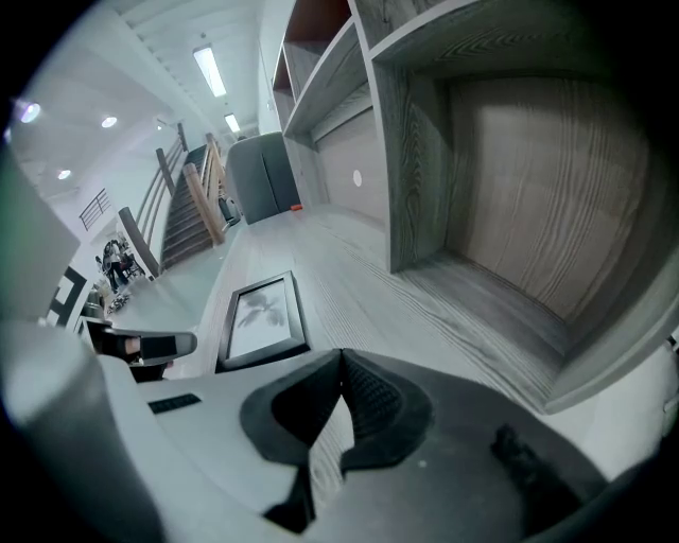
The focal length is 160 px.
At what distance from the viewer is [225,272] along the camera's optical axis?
13.68 inches

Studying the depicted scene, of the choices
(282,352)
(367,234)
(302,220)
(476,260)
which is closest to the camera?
(282,352)

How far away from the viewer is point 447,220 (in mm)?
238

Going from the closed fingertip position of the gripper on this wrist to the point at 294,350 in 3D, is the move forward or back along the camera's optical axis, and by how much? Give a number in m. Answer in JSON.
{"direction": "forward", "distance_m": 0.046}

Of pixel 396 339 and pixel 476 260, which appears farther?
pixel 476 260

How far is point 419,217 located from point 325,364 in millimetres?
215

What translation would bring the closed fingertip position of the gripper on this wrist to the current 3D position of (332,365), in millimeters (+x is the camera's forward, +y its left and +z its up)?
(-14, 0, -6)

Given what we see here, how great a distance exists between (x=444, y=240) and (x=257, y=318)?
0.326 meters

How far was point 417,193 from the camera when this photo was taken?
7.33 inches

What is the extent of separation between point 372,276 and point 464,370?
166 mm

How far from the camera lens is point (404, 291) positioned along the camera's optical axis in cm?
20.3

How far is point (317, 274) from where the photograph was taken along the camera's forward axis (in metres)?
0.268

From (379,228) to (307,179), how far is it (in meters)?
0.472

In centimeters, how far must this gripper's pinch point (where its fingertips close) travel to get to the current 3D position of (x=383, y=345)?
6.7

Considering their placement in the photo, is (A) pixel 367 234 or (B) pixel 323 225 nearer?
(A) pixel 367 234

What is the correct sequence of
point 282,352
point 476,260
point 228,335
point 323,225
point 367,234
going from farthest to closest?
point 323,225, point 367,234, point 476,260, point 228,335, point 282,352

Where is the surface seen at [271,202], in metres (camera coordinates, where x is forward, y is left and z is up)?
(0.758, 0.382, 0.372)

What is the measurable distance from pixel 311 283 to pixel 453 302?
202mm

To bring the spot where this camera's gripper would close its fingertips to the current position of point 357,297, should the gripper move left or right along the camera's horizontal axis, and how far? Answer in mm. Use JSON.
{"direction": "right", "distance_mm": 25}

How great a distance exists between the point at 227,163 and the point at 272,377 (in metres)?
0.891

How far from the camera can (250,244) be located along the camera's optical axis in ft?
1.525

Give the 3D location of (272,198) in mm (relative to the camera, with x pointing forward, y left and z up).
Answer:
(753, 375, 387)

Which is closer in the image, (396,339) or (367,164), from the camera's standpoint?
(396,339)

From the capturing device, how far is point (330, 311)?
19.9 cm

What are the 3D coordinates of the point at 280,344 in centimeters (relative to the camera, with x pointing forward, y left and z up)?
(15.7, 6.8, -7.7)

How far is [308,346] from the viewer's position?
15.7 centimetres

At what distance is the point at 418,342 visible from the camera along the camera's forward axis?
145 millimetres
